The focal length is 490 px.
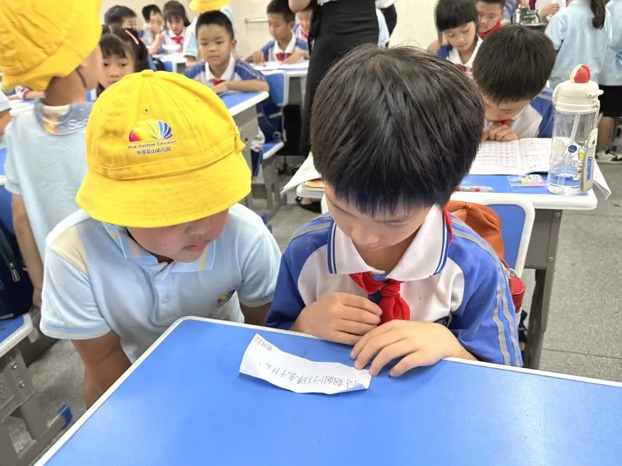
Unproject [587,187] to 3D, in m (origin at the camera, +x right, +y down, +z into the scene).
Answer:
(0.68, -0.11, 1.23)

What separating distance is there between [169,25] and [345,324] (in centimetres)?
538

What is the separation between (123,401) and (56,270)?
304 mm

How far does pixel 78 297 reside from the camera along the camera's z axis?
2.77 ft

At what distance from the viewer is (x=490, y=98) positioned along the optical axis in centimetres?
157

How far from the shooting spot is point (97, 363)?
0.95m

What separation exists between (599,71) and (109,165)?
3391 millimetres

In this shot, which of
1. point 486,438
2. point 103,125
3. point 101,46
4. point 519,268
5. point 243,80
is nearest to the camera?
point 486,438

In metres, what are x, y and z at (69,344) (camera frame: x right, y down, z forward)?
(-0.96, 0.44, 1.96)

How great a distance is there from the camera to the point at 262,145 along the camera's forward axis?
276 cm

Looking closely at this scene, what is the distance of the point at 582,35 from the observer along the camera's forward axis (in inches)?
118

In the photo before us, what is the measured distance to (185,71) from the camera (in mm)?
3524

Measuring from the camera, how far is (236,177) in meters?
0.75

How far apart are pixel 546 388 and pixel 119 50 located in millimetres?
2353

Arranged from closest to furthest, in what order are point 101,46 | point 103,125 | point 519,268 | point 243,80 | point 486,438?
point 486,438
point 103,125
point 519,268
point 101,46
point 243,80

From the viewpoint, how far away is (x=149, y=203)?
2.26 feet

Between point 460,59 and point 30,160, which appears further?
point 460,59

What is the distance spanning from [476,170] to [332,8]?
1.32m

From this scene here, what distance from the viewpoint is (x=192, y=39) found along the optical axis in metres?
3.75

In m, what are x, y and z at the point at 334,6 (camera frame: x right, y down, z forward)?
(0.11, -1.06, 2.31)

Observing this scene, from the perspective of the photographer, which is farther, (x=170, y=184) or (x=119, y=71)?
(x=119, y=71)

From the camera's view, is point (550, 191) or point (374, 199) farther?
point (550, 191)

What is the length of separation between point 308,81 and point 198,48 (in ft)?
3.61
